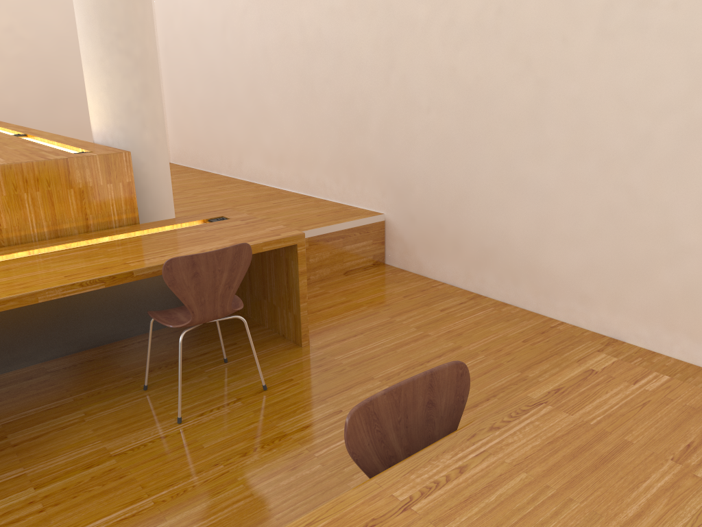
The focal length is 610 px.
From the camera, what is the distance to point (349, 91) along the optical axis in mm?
4409

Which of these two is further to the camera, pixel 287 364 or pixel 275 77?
pixel 275 77

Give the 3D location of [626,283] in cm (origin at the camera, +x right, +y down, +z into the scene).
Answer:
(140, 10, 308)

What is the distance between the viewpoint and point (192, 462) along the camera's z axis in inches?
88.1

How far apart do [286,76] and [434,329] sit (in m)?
2.68

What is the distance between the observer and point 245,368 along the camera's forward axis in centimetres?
293

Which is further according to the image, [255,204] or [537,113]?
[255,204]

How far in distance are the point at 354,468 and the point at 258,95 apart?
3954mm

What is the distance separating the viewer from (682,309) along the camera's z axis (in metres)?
2.89

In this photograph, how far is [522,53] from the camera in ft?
10.7

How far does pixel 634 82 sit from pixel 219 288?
6.96 feet

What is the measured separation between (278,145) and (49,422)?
3.28m

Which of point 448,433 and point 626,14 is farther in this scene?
point 626,14

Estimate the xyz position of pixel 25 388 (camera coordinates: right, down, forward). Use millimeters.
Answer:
(-1493, 573, 2784)

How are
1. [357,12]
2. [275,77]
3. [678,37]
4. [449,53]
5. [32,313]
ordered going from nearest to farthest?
[678,37] < [32,313] < [449,53] < [357,12] < [275,77]

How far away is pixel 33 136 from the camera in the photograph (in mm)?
4043

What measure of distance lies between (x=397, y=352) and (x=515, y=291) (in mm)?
970

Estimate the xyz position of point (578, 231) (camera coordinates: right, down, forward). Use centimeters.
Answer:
(121, -17, 322)

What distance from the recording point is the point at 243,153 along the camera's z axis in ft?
18.9

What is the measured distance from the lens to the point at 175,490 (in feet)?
6.84

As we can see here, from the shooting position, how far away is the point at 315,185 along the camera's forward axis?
497 cm

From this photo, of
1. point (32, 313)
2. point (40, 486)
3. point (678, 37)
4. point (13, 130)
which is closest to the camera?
point (40, 486)

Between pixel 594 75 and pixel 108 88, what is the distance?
2613 mm
